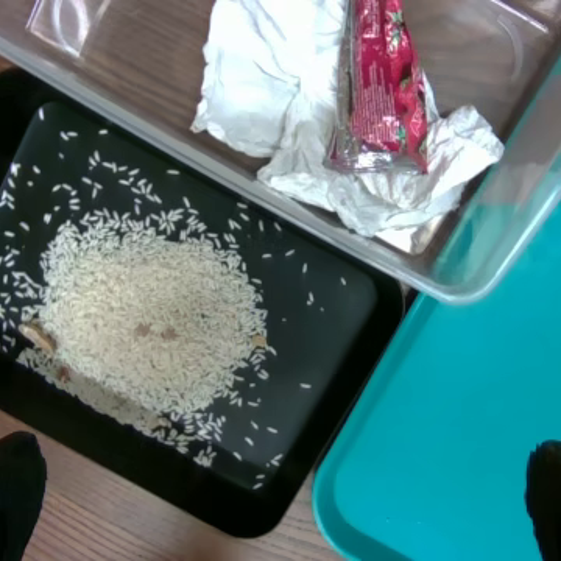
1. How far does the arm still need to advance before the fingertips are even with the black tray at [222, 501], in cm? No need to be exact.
16 cm
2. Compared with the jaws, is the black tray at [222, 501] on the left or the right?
Left
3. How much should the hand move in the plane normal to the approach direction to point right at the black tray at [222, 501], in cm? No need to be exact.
4 cm left and 20 cm down
